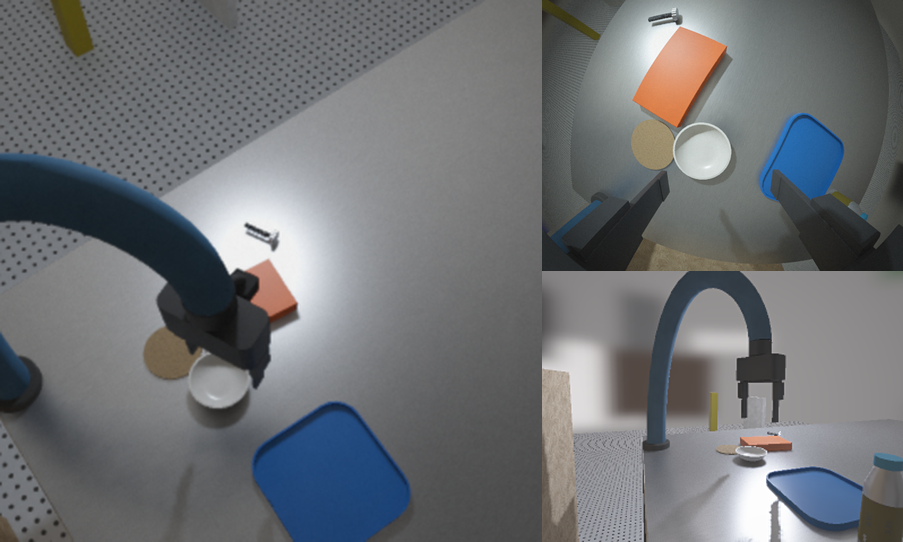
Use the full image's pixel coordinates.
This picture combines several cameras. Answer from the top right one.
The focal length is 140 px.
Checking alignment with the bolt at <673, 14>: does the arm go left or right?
left
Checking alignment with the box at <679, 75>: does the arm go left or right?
left
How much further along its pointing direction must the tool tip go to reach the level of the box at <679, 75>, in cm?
9.7
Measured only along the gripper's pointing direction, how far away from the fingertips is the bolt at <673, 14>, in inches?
3.9
